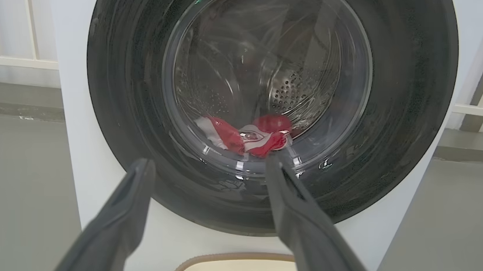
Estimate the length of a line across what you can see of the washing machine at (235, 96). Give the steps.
Real size ≈ 47.8 cm
Edge pixels: (62, 96), (452, 96)
Apparent size = 452 − 62 = 390 px
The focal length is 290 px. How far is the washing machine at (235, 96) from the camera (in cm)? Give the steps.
Depth = focal length × real size ÷ apparent size = 290 × 47.8 ÷ 390 = 35.5 cm
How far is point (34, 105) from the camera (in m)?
1.005
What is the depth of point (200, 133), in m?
0.444
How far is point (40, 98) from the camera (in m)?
1.054
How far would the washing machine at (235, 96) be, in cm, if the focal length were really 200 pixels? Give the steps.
Depth = focal length × real size ÷ apparent size = 200 × 47.8 ÷ 390 = 24.5 cm
